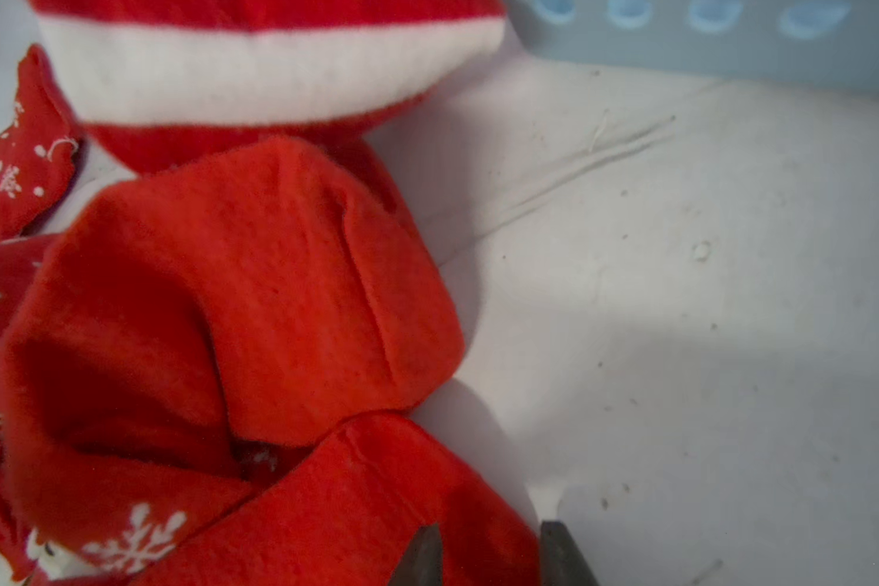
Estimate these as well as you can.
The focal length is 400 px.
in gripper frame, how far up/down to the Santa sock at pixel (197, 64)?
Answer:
95mm up.
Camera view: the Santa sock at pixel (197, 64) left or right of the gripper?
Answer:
left
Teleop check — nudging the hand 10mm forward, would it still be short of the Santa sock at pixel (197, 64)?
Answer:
Yes.
